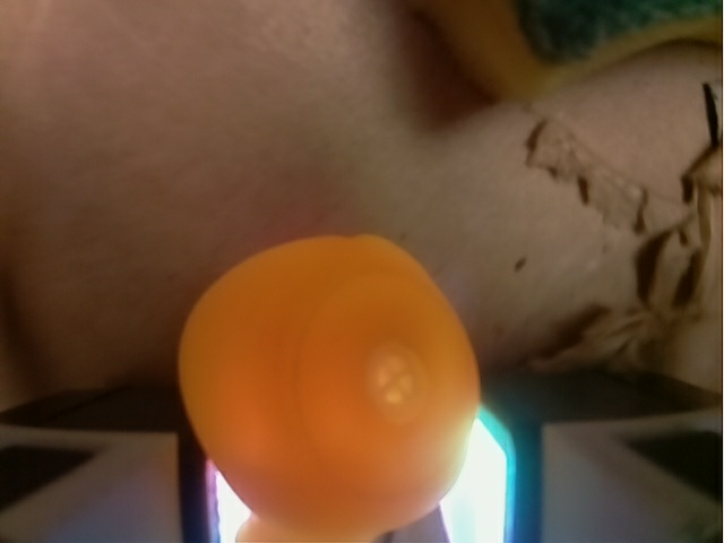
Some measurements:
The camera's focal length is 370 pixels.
<question>If you stretched a string from the spot at (x=17, y=226) straight to the spot at (x=312, y=230), how long would it be (centimeters)? No need to be exact. Answer in a sentence.</question>
<answer>I get 4 cm.</answer>
<question>If you stretched a string from the spot at (x=55, y=184) straight to the spot at (x=562, y=230), how long would it be (centimeters)? No need to be exact. Answer in a sentence.</question>
<answer>I get 7 cm.</answer>
<question>If you stretched a string from the spot at (x=25, y=135) straight to the spot at (x=605, y=153), how long would it be (centimeters)? No need to be exact. Answer in a sentence.</question>
<answer>I get 8 cm.</answer>
<question>depth from camera for the spot at (x=312, y=230)
[centimeters] No need to be exact. Answer in a sentence.</question>
<answer>Its depth is about 5 cm.</answer>
<question>Guess how far the spot at (x=55, y=184) is from the lens. [centimeters] No need to be exact. Tell me briefly.</question>
<answer>Close to 5 cm.</answer>
<question>I'd like the distance from the camera to the spot at (x=25, y=135). [centimeters] No need to be exact. Answer in a sentence.</question>
<answer>The spot at (x=25, y=135) sits about 5 cm away.</answer>
<question>I'd like the distance from the camera to the spot at (x=17, y=226). [centimeters] No need to be exact. Tell me briefly.</question>
<answer>Roughly 5 cm.</answer>
